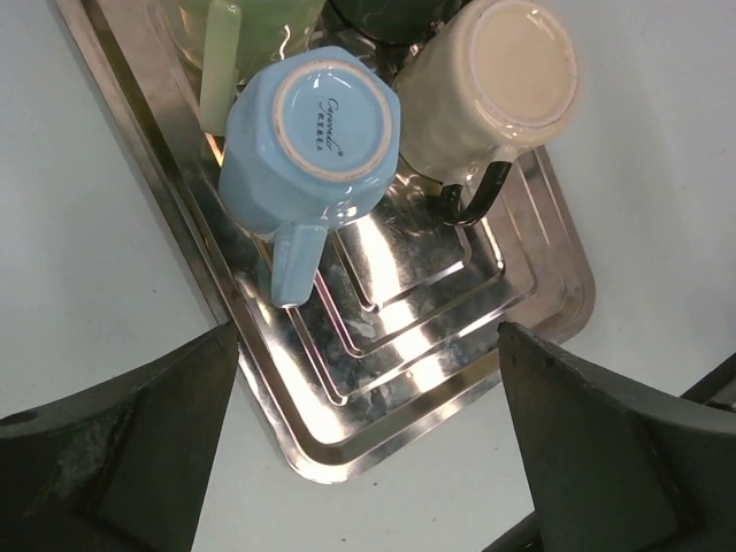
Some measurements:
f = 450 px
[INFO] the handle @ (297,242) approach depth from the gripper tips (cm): 6.0
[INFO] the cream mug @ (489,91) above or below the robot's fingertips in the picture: above
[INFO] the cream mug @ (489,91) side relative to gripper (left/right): right
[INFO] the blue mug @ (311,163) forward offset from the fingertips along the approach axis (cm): 6.1
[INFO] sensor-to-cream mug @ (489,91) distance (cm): 22.5
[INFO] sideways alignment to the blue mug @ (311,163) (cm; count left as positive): 2.1
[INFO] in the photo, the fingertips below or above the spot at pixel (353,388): above
